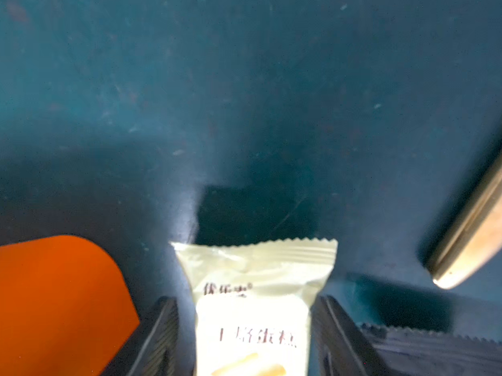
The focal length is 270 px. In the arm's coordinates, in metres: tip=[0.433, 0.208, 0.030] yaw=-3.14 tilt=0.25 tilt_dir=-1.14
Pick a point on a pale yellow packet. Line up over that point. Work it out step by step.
Pale yellow packet: pixel (251, 344)
Spot straight below the gripper: (248, 320)
Error right in the picture ≈ 0.002 m
Error up in the picture ≈ -0.009 m
Picture right, in the arm's axes = (cos(yaw), sin(yaw)) = (cos(-3.14), sin(-3.14)) = (-1.000, -0.002)
Picture up, in the arm's axes = (-sin(yaw), cos(yaw)) = (0.002, -1.000)
Move = error right × picture right + error up × picture up = 0.002 × (-1.000, -0.002) + (-0.009) × (0.002, -1.000) = (-0.002, 0.009) m
New position = tip + move = (0.433, 0.208) + (-0.002, 0.009) = (0.431, 0.217) m
Length of the move = √((-0.002)² + 0.009²) = 0.009 m
Lined up already (within 0.02 m)? 0.009 < 0.02, so yes
